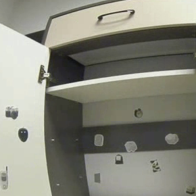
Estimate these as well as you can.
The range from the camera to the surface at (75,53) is 81.8 cm.
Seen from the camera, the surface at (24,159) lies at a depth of 56.1 cm.
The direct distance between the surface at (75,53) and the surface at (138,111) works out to 35.1 cm.
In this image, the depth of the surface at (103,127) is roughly 84.5 cm.
